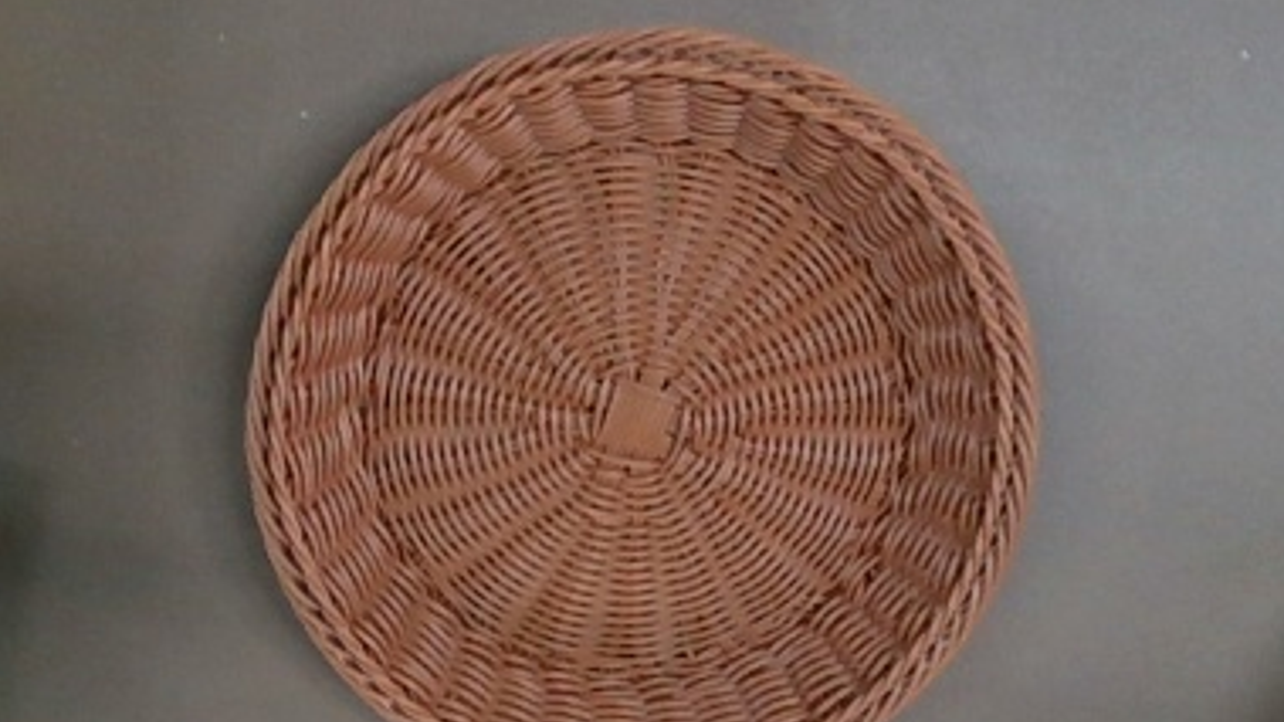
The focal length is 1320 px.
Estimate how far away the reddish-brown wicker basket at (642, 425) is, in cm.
49.1
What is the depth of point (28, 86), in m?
0.513
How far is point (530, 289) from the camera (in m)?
0.519
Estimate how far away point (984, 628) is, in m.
0.564
